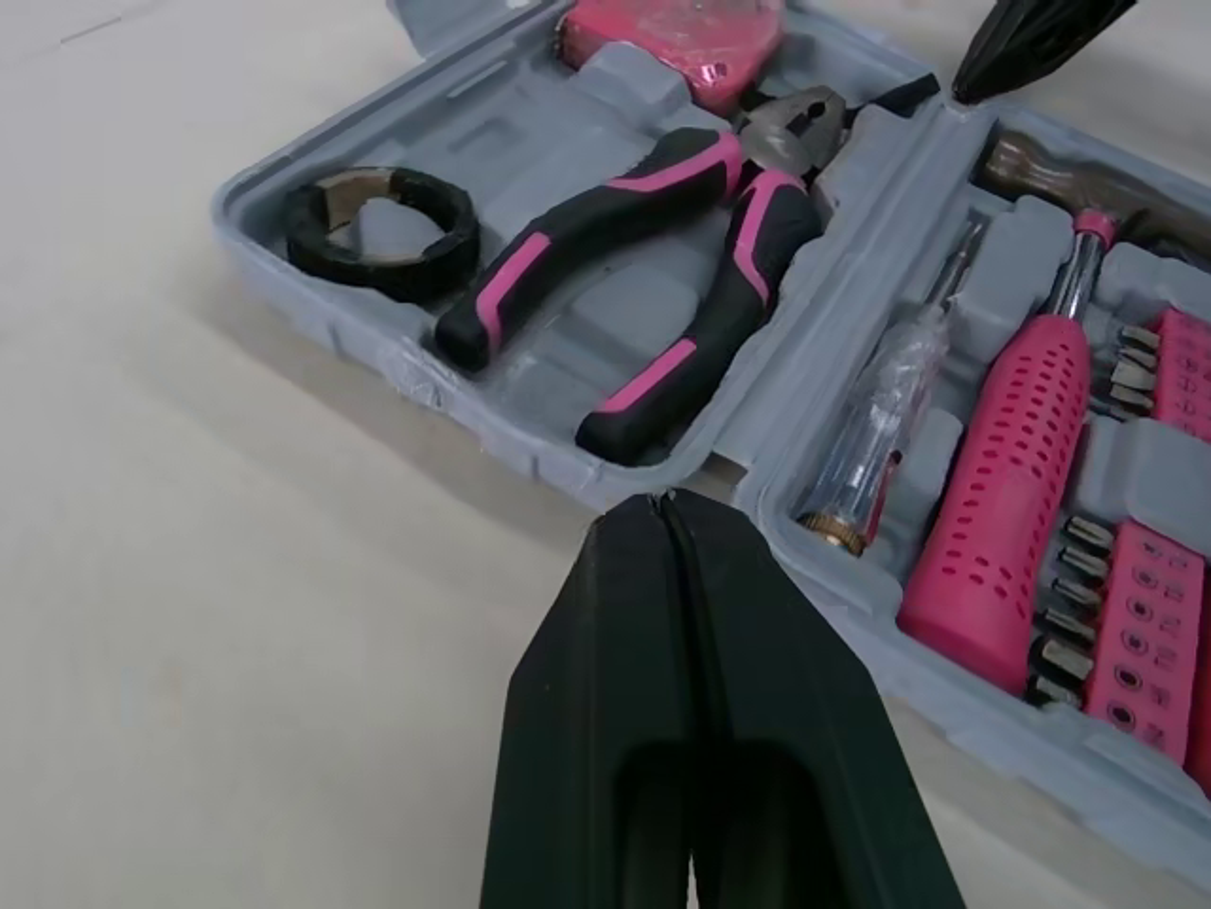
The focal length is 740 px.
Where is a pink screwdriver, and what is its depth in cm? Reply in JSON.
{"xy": [969, 595], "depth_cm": 13.0}
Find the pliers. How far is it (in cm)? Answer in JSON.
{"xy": [788, 141], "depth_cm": 20.7}
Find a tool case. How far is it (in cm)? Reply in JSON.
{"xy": [494, 118], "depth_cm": 20.6}
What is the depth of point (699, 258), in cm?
18.3
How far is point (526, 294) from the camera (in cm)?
16.0
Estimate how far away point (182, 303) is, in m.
0.171
